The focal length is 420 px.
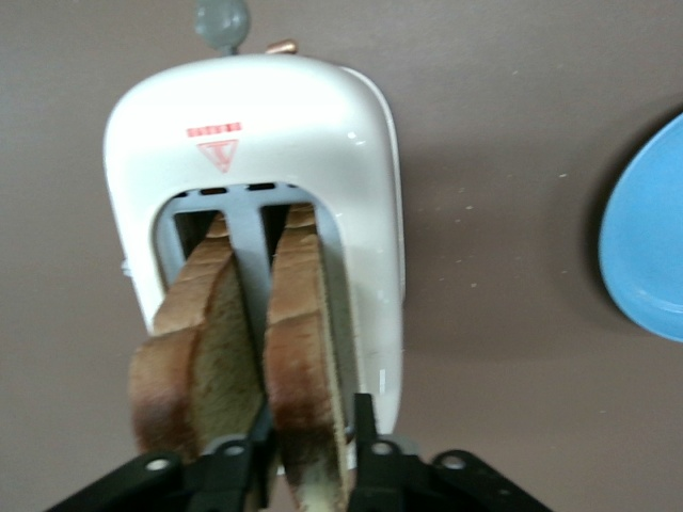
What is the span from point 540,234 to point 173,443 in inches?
11.90

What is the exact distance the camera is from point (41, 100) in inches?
13.16

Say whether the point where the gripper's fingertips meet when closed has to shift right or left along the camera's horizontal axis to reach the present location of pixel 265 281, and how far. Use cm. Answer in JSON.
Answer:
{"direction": "left", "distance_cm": 2.7}

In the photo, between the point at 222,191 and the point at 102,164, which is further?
the point at 102,164

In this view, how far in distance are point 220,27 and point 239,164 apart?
0.06m

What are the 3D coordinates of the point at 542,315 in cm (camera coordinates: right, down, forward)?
(17.2, 4.7, 35.9)

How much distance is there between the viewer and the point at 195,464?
0.378 feet

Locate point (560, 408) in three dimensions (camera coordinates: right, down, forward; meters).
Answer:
(0.206, 0.141, 0.392)

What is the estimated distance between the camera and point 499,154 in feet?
1.03

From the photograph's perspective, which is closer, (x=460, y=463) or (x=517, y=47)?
(x=460, y=463)

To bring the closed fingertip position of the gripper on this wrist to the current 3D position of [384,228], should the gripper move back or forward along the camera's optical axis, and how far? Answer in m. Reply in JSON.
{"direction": "forward", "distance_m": 0.024}

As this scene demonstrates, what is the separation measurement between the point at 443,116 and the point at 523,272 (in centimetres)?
14.5

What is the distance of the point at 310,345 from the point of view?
0.13 meters

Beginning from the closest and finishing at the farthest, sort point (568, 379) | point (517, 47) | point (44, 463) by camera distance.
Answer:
point (517, 47) → point (568, 379) → point (44, 463)

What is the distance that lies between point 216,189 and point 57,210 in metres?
0.28

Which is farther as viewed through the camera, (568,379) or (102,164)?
(568,379)

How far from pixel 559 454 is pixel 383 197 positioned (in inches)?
14.83

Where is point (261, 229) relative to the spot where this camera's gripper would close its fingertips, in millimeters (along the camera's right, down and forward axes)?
(-27, -76, 23)

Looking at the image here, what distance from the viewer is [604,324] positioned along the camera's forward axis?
1.167ft

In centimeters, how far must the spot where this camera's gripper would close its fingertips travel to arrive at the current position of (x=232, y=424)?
3.7

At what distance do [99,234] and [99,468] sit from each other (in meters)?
0.31

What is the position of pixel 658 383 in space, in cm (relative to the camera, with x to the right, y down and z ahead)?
(28.5, 11.1, 37.1)

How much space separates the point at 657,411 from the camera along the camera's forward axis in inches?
15.06

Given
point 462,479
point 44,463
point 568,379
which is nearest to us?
point 462,479

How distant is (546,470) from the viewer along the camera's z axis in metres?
0.42

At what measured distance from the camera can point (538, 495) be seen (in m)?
0.44

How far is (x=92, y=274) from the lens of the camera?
39.2cm
